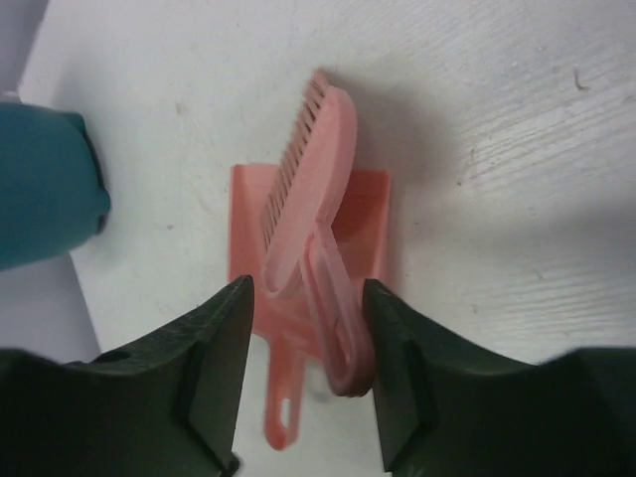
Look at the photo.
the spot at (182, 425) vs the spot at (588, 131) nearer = the spot at (182, 425)
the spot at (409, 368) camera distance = 0.08 meters
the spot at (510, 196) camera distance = 0.19 meters
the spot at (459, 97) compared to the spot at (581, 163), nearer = the spot at (581, 163)
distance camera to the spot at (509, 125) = 0.18 meters
